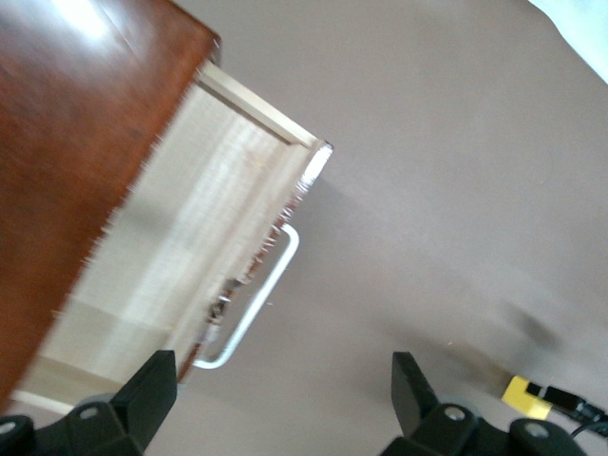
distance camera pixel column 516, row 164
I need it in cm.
About 57.2 cm.
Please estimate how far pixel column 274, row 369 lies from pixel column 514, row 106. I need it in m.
About 0.535 m.
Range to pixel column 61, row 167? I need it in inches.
About 9.6 in.
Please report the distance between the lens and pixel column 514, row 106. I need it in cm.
About 55.2 cm.
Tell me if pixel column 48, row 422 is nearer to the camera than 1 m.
Yes.
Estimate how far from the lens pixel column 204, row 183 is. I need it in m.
About 0.361 m.
